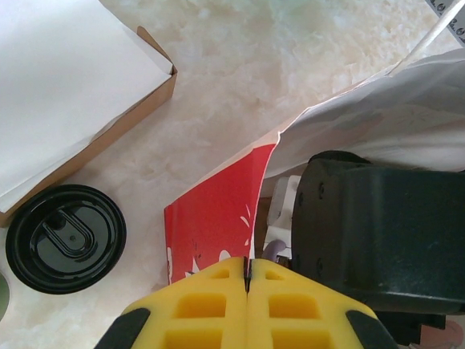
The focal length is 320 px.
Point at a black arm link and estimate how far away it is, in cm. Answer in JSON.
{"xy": [395, 239], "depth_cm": 8.8}
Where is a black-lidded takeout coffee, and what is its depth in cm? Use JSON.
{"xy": [65, 239], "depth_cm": 27.1}
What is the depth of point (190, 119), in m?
0.357
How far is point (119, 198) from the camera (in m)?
0.315
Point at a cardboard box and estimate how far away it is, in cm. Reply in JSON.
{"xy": [70, 71], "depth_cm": 28.5}
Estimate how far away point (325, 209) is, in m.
0.112
